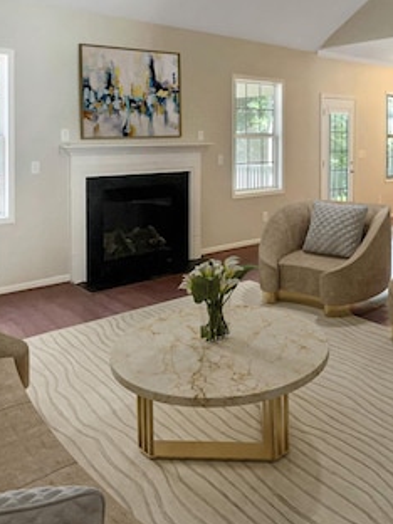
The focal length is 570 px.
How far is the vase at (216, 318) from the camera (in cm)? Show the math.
Edges: (214, 299), (214, 341)
Real size ≈ 20.7 cm
Size in pixels = 341 - 299 = 42 px
Distance from the camera = focal length · real size / size in pixels = 570 · 20.7 / 42 = 280.9 cm
